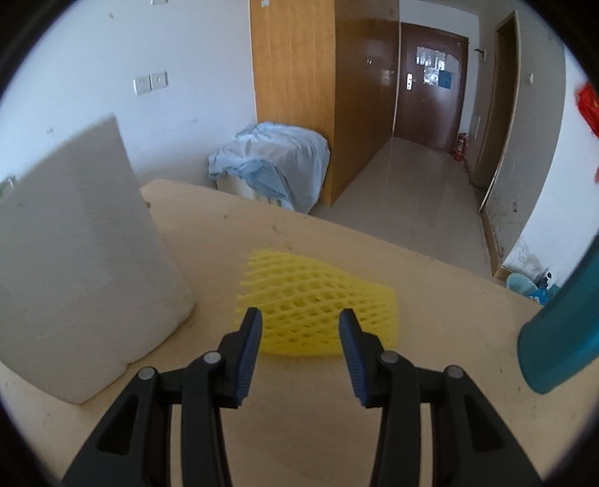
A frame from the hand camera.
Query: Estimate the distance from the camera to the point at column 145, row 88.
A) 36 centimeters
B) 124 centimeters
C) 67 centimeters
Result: C
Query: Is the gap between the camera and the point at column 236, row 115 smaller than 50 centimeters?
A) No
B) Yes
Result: A
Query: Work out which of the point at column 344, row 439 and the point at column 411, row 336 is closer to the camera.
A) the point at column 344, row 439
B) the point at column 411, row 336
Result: A
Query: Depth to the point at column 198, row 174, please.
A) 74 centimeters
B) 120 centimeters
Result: B
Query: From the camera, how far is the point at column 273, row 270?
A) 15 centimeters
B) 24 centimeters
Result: A
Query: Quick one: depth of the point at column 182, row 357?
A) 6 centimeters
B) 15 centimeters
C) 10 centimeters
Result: B
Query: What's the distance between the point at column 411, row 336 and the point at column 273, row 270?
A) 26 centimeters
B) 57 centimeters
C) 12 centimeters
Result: C
